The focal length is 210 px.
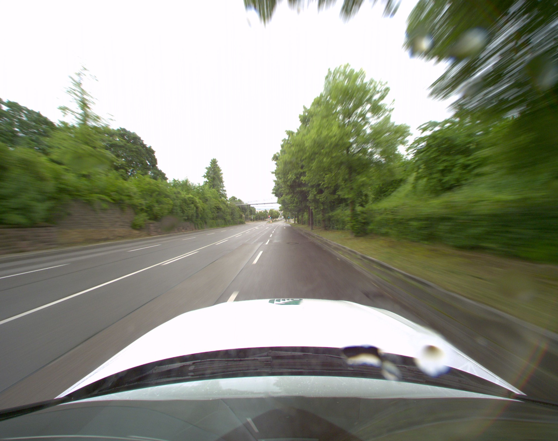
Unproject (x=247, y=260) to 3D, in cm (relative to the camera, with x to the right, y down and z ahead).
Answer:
(-132, 155, 789)

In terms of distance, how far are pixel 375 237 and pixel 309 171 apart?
534 centimetres

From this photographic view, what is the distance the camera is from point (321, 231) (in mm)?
18452

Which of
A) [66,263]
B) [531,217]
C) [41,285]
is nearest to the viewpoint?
[531,217]

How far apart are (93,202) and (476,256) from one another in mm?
20181

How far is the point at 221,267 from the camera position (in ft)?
22.7

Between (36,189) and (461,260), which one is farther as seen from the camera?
(36,189)

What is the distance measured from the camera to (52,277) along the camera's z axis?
5.66 meters

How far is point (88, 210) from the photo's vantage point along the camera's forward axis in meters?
14.2

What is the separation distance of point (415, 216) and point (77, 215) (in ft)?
61.8

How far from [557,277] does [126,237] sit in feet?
67.2

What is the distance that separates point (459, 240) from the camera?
527 cm

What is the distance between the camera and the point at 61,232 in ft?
40.3

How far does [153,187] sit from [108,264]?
51.4 feet

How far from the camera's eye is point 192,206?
29.1 metres

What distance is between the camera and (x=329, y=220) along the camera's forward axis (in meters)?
19.3

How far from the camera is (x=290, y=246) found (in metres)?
11.7

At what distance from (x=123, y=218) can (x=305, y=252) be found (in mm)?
15974

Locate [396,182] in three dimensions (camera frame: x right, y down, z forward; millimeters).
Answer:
(13000, -4128, 23824)

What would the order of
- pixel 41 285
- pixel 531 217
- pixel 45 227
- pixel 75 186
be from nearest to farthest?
pixel 531 217 < pixel 41 285 < pixel 45 227 < pixel 75 186

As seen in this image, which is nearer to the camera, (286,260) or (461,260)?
(461,260)

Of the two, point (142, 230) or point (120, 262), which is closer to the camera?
point (120, 262)

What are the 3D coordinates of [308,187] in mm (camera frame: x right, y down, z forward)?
(2154, -2619, 17641)
